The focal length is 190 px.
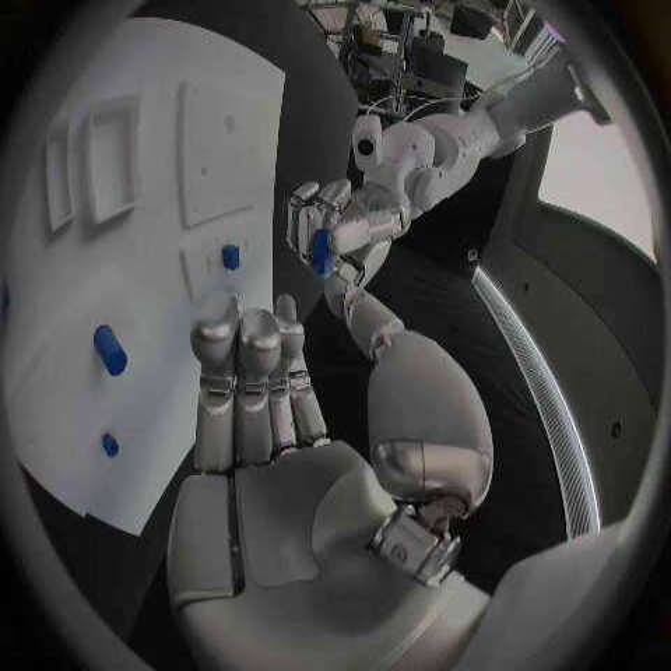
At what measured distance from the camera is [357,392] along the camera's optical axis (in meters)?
0.884

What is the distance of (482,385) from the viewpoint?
103.5 centimetres

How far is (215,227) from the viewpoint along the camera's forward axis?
0.175 meters

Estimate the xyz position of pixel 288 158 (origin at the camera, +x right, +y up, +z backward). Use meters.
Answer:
(-0.071, 0.239, -0.262)

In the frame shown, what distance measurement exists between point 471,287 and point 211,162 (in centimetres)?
317.2

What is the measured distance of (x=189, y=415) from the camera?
8.26 inches

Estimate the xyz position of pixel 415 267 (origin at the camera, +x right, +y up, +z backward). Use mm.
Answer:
(1063, 670, -2153)

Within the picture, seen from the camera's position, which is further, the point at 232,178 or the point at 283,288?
the point at 283,288

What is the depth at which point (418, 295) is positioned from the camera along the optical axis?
1.664m

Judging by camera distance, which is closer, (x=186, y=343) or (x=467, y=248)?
(x=186, y=343)

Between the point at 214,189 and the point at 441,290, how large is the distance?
2238 mm

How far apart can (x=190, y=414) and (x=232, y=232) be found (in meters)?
0.206

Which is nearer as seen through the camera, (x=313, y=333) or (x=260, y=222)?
(x=260, y=222)

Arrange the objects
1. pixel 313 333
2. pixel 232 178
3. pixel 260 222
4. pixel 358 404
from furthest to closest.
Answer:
1. pixel 313 333
2. pixel 358 404
3. pixel 260 222
4. pixel 232 178

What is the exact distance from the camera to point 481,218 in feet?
6.374

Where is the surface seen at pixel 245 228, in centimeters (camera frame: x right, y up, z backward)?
(-11.5, 11.5, -22.3)

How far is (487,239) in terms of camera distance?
205.8 cm

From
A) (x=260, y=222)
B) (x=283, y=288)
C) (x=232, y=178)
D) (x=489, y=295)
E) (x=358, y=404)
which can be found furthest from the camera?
(x=489, y=295)

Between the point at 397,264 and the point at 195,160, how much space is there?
2.193 metres

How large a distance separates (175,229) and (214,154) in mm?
73

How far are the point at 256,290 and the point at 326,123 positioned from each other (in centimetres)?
34.4

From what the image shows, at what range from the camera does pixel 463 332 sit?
1.429 metres

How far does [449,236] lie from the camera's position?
2274 mm
